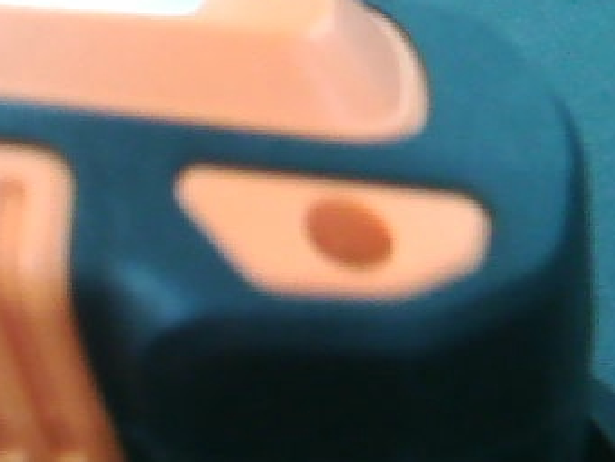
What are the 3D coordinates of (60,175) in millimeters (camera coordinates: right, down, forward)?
(-17, -4, 61)

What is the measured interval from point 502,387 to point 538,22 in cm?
46.1

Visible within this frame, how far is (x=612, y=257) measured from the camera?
1.030ft

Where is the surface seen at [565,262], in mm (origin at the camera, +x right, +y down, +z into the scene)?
(17, 2, 63)

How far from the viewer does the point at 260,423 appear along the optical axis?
6.1 centimetres

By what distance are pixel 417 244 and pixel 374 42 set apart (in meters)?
0.02

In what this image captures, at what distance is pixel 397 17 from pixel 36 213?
0.04 m

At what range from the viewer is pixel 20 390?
0.06m

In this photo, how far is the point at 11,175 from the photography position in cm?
6.0

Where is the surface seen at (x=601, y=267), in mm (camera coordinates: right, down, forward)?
(96, 12, 311)

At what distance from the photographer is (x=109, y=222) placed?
0.06 m

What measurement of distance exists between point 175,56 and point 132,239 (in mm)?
16

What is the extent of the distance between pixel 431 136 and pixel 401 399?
0.02 meters

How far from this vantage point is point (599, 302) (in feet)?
0.97

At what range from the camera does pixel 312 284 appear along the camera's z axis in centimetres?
5.8

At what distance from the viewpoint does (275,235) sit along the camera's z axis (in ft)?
0.20

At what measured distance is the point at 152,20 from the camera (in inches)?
2.71

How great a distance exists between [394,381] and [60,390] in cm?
2.3
